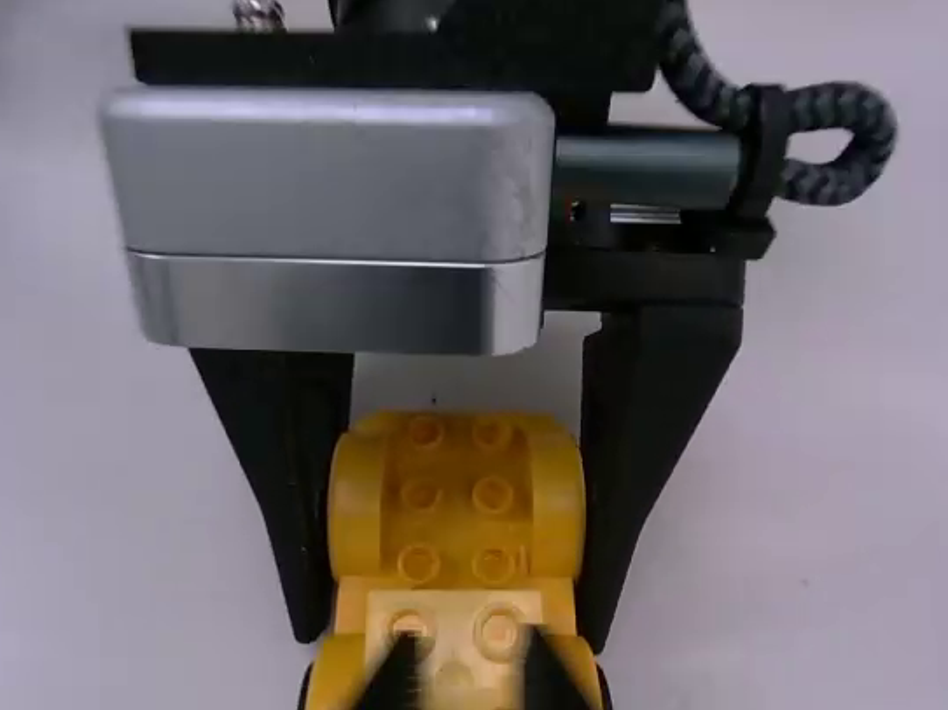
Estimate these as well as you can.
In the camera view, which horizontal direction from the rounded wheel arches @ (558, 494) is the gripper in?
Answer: left
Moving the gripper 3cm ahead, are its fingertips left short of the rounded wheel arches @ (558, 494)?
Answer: Yes.
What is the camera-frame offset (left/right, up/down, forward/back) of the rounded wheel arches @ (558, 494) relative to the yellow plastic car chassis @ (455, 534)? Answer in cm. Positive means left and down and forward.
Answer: [-2.1, -0.8, -0.2]
